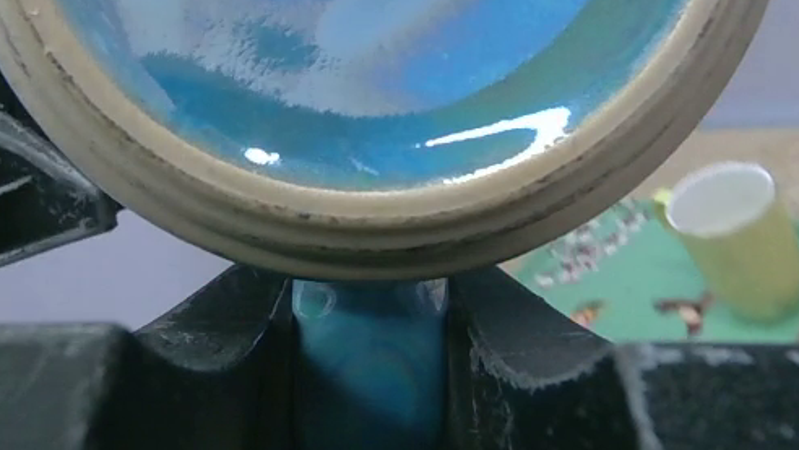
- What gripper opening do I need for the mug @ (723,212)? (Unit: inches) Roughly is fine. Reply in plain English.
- I'd estimate 3 inches.
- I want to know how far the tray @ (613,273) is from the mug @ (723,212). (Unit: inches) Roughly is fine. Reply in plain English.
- My estimate is 7 inches.
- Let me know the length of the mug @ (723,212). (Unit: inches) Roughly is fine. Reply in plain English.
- Around 5 inches, longest side.
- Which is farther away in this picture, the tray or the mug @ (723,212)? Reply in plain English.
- The tray is the more distant one.
